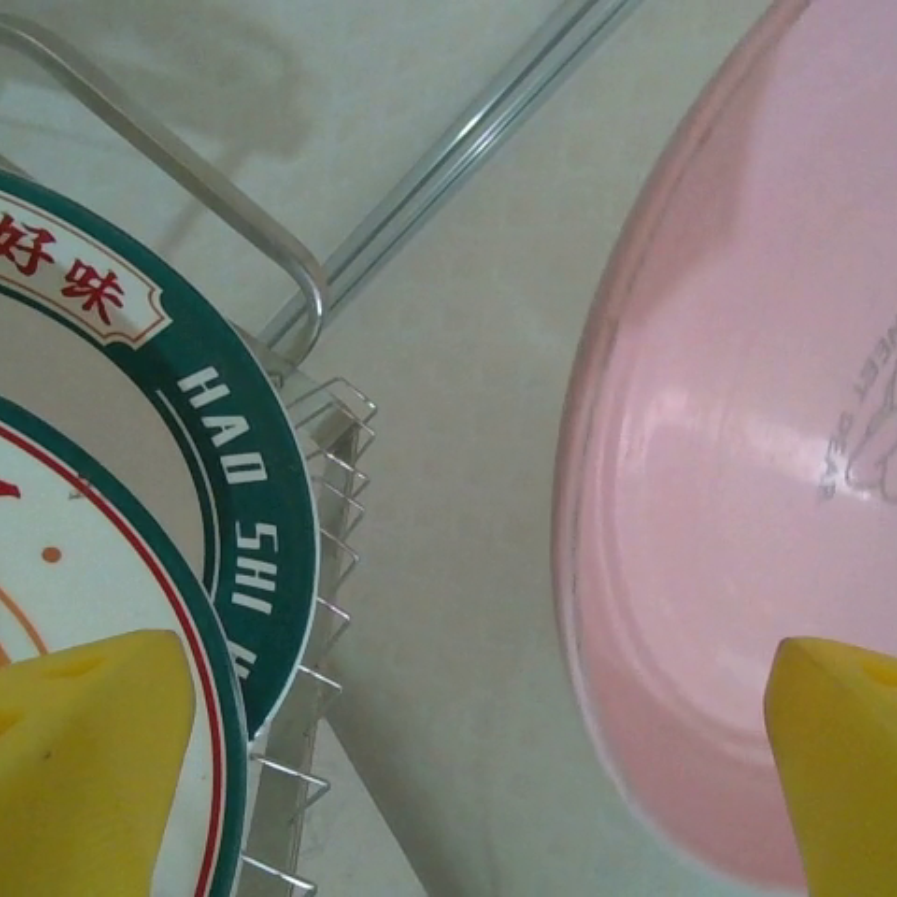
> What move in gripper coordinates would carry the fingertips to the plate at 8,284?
Left by 100 mm, up by 27 mm, forward by 80 mm
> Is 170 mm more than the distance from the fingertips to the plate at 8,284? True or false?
True
